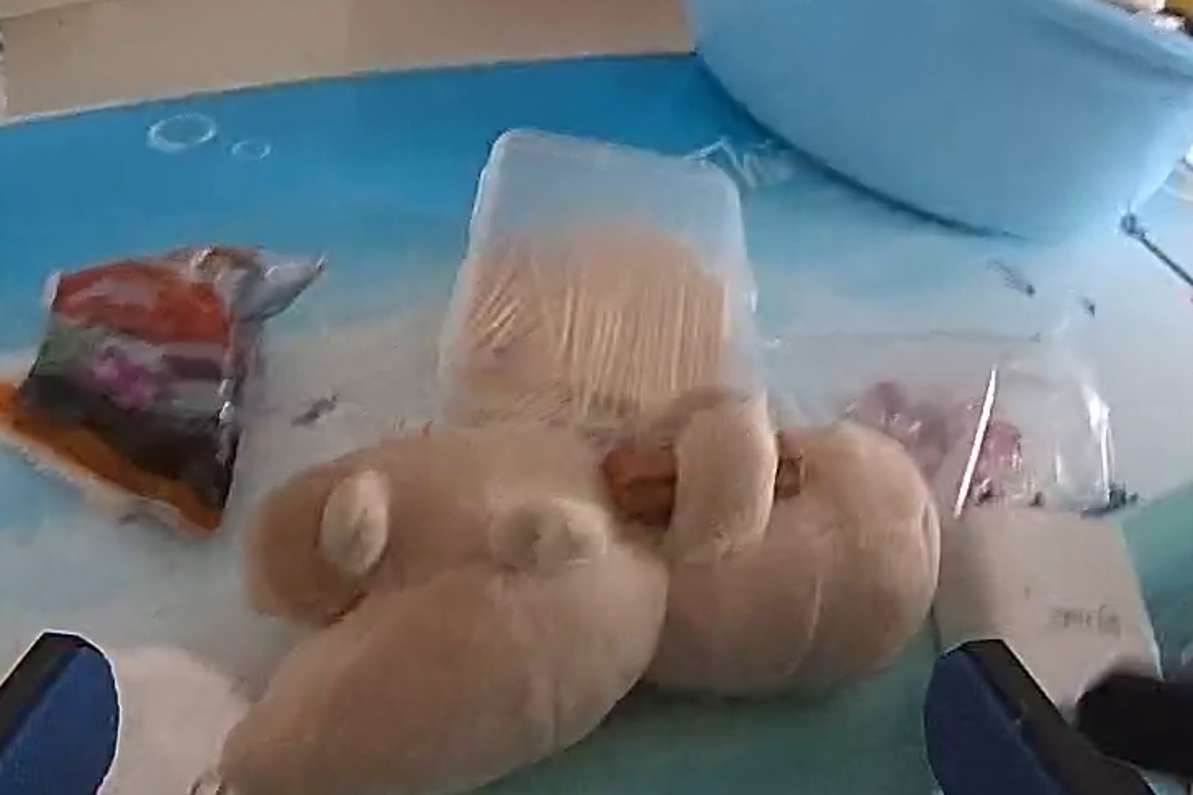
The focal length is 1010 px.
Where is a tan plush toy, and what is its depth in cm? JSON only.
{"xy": [471, 582], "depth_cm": 12.2}
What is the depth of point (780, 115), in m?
0.301
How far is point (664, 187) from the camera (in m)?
0.230
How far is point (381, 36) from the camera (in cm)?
149.1
